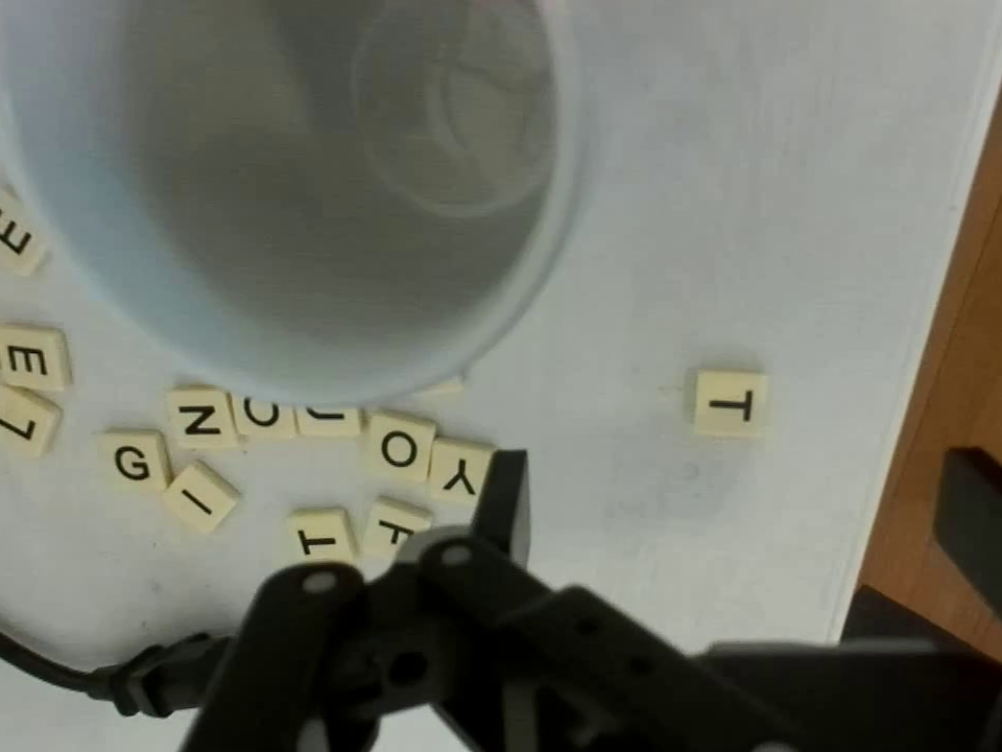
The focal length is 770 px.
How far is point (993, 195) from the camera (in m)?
0.761
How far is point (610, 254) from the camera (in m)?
0.201
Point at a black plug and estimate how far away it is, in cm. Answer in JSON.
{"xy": [157, 677], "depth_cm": 24.2}
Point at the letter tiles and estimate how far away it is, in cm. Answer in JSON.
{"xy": [203, 420], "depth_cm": 23.1}
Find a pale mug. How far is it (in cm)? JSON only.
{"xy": [287, 209], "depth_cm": 15.9}
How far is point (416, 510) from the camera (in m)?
0.235
